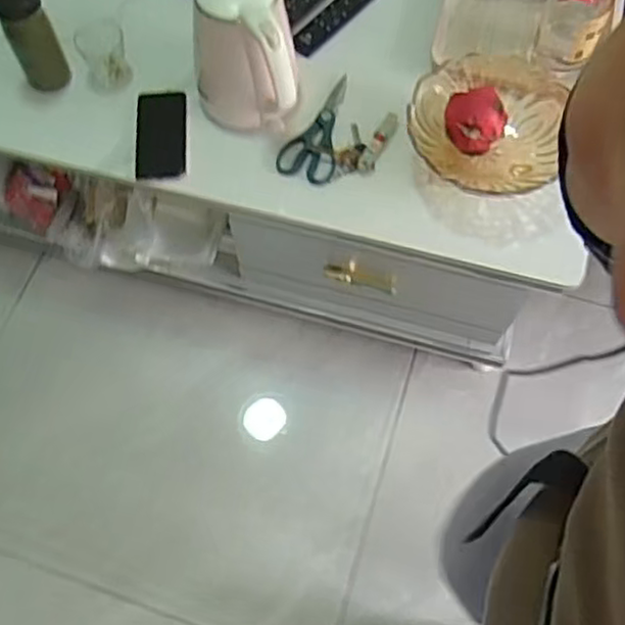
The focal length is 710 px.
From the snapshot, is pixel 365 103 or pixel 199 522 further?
pixel 199 522

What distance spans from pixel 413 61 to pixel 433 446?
0.696m

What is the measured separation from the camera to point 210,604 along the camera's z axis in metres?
1.263

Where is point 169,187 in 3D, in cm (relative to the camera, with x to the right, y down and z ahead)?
(-21.1, -18.4, 103.0)

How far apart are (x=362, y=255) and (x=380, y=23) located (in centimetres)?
38.3

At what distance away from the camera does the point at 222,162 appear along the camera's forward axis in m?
1.023

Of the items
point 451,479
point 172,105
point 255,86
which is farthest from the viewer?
point 451,479

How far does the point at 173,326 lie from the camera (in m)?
1.435

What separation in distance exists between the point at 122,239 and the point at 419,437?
67.9cm

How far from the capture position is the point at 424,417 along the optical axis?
138.0 centimetres

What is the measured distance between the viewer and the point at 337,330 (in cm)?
138.6

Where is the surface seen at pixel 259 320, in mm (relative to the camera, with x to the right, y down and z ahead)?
(-107, 15, 1443)

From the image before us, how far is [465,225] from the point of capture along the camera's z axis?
3.310 feet

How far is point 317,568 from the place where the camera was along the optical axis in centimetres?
128.1

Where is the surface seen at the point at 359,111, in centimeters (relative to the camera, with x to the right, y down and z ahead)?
(7.4, -31.3, 109.9)

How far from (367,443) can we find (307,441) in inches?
4.47

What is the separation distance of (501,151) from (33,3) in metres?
0.685

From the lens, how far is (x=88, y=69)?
42.53 inches

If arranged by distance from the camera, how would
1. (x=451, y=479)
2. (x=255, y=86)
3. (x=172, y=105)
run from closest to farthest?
(x=255, y=86), (x=172, y=105), (x=451, y=479)

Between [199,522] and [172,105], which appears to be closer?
[172,105]

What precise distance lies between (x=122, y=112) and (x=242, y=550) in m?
0.789

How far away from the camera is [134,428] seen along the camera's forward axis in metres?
1.396

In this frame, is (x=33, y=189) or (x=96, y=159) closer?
(x=96, y=159)
